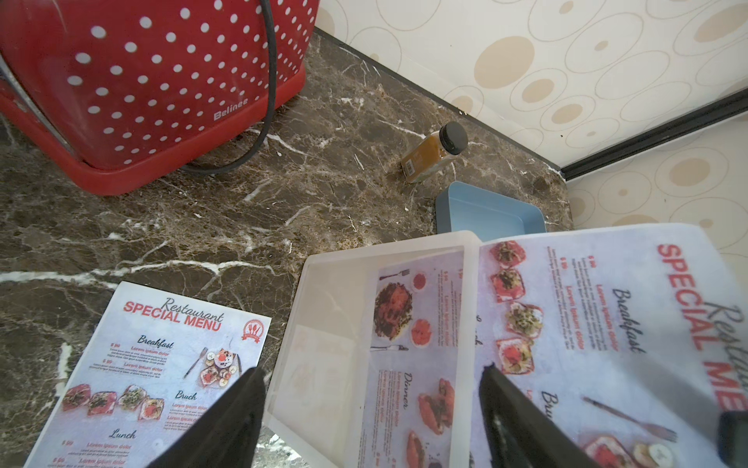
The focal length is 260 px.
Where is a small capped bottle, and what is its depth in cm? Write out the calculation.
Location: (432, 152)
Edge pixels: (403, 173), (465, 131)
Apparent size = √((465 − 403)² + (173 − 131)²) = 75 px
Physical size ≈ 11.1 cm
Depth = focal length × physical size ÷ apparent size = 260 × 11.1 ÷ 75 = 38.5 cm
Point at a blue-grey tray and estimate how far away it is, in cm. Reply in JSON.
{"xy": [490, 210], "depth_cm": 52.7}
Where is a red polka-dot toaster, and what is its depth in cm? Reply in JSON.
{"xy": [154, 80], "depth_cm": 18.2}
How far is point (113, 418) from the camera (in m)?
0.219
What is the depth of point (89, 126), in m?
0.177
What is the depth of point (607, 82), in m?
0.526
